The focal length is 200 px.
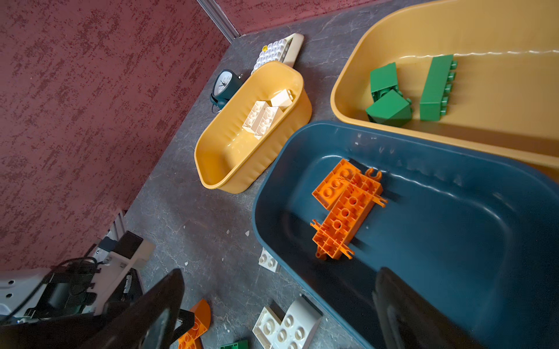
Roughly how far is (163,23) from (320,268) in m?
0.783

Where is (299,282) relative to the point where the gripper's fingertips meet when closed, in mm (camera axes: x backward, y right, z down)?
(-92, 22, 49)

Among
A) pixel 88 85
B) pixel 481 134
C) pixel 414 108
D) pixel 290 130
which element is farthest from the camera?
pixel 88 85

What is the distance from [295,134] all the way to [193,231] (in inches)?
11.86

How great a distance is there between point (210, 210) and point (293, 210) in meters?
0.203

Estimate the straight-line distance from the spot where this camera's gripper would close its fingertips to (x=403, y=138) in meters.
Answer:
0.171

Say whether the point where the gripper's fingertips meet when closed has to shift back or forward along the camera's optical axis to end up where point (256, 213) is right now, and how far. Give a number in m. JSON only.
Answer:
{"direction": "forward", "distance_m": 0.159}

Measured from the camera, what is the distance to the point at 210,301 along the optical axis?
12.62 inches

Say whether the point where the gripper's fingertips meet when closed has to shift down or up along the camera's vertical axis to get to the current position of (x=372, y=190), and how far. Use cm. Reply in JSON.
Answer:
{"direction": "up", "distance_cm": 3.0}

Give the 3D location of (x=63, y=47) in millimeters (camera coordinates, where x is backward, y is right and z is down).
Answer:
(-495, -539, -294)

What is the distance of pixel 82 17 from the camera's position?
1.645ft

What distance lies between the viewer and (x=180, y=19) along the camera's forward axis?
64.6cm

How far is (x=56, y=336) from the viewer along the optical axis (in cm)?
19.0

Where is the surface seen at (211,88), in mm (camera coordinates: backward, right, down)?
(-664, -218, -263)

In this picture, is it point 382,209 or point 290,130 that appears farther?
point 290,130

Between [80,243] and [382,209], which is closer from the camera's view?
[382,209]

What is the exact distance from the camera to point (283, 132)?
0.321 metres

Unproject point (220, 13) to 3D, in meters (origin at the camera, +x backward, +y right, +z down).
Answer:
(-0.699, -0.198, -0.528)

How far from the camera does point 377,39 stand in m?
0.272

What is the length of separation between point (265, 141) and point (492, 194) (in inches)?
10.10

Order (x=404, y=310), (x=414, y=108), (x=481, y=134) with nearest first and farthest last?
(x=404, y=310) → (x=481, y=134) → (x=414, y=108)

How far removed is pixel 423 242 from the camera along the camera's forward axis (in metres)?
0.197

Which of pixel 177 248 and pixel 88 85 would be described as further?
pixel 88 85

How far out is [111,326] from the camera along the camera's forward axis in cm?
6.1

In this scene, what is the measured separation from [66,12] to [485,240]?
0.879 meters

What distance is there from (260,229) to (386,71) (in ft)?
0.843

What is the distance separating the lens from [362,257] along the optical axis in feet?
0.730
